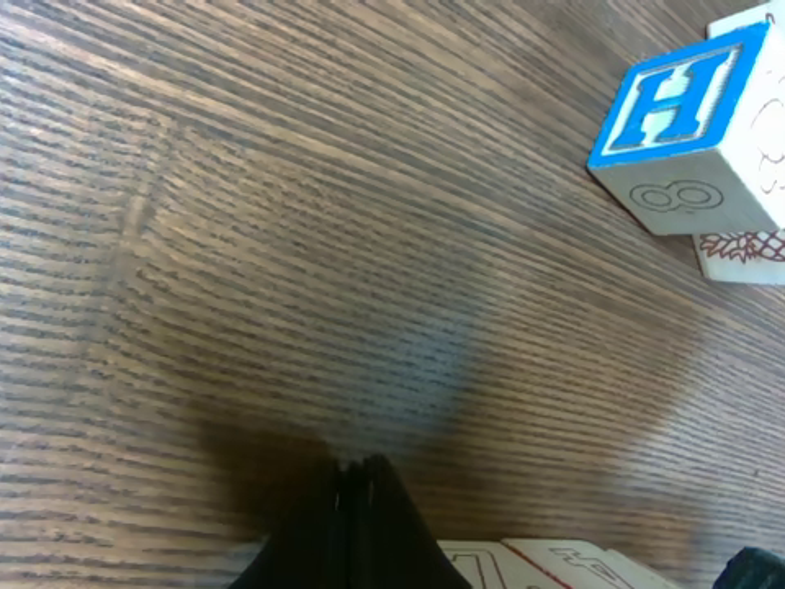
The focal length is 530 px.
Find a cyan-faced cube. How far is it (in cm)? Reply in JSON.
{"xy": [707, 146], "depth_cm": 10.0}
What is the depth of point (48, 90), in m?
0.07
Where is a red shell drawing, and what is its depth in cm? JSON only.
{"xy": [780, 246], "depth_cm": 12.7}
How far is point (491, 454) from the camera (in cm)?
11.8
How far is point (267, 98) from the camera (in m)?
0.09
